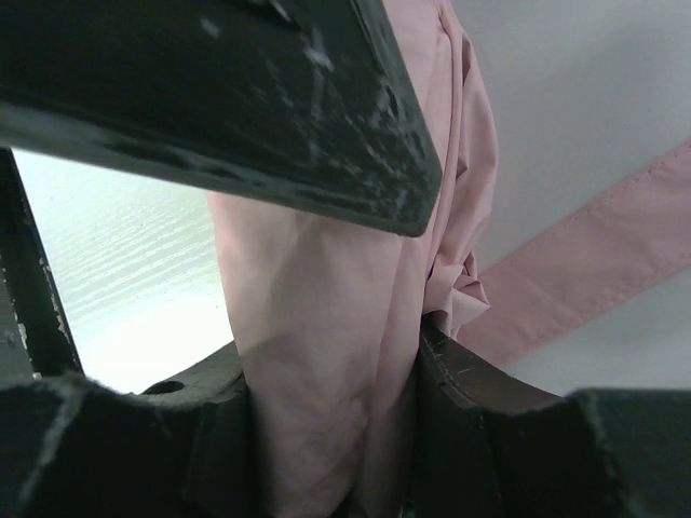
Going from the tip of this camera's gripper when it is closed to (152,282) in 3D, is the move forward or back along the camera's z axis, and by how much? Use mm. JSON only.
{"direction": "forward", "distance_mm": 60}

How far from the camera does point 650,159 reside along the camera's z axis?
5.16 inches

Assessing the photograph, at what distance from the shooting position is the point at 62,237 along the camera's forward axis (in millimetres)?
232

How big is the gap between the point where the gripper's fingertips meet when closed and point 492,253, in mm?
57

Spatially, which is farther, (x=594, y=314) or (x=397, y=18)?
(x=594, y=314)

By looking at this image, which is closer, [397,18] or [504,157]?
[397,18]

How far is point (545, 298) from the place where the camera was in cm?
14.4

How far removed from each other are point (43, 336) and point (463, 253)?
9.72 inches

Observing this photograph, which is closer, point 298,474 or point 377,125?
point 377,125

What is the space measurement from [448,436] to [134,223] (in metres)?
0.20

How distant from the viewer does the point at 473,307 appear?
13.5 centimetres

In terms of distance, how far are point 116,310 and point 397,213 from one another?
7.84 inches

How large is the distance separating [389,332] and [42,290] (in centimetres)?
23.6

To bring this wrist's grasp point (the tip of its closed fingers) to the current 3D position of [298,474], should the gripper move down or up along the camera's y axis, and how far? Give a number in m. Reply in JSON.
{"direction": "down", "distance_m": 0.029}

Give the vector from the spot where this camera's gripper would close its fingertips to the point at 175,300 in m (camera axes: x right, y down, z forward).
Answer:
(-0.082, 0.002, 0.056)

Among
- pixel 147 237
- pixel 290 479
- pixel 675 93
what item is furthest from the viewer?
pixel 147 237

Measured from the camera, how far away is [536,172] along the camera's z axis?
14.3 cm

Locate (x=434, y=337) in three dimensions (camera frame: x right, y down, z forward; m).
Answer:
(0.022, 0.019, 0.106)

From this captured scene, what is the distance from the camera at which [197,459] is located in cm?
5.4

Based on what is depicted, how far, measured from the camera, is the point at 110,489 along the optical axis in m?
0.04

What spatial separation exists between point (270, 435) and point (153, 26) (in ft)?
0.24

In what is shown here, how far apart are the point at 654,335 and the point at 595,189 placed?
0.05 m

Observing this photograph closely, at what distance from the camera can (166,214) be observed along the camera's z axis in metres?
0.20

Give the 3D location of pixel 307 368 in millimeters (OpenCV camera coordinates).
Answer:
(-8, 23, 89)

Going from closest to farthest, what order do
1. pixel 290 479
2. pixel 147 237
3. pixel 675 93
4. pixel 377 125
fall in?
1. pixel 377 125
2. pixel 290 479
3. pixel 675 93
4. pixel 147 237

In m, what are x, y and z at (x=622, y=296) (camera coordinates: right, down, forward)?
(0.090, 0.011, 0.136)

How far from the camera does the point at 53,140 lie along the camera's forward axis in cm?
4.1
